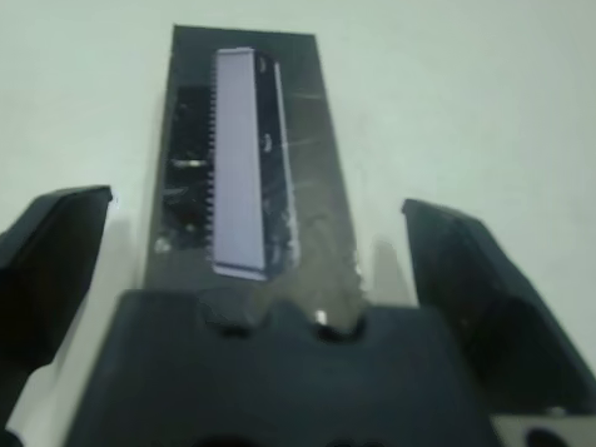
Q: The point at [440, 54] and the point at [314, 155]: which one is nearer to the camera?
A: point at [314, 155]
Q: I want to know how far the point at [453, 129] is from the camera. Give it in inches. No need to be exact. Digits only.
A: 6
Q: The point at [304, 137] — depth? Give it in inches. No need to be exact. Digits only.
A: 5
